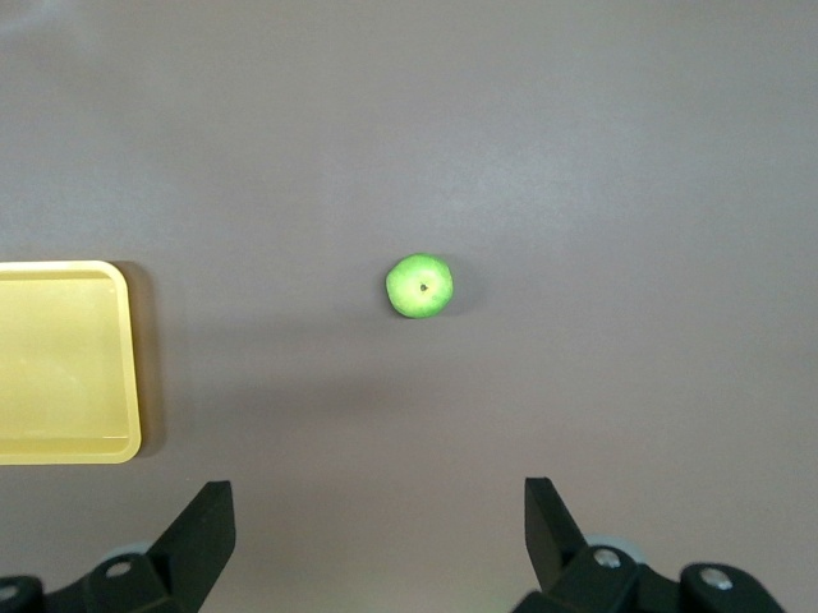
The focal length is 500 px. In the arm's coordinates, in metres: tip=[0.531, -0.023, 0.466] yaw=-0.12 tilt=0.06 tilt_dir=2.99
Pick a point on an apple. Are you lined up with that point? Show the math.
Apple: pixel (421, 286)
Spot straight below the gripper: (420, 313)
Gap right in the image ≈ 0.002 m
Gap up in the image ≈ 0.039 m
Image right, in the arm's axes = (cos(yaw), sin(yaw)) = (cos(-0.12), sin(-0.12)) = (0.993, -0.120)
Image up, in the arm's axes = (-sin(yaw), cos(yaw)) = (0.120, 0.993)
Move = gap right × image right + gap up × image up = 0.002 × (0.993, -0.120) + 0.039 × (0.120, 0.993) = (0.007, 0.038) m
New position = tip + move = (0.531, -0.023) + (0.007, 0.038) = (0.538, 0.015) m
Length of the move = √(0.007² + 0.038²) = 0.039 m
Lined up (within 0.02 m)? 0.039 ≥ 0.02, so no
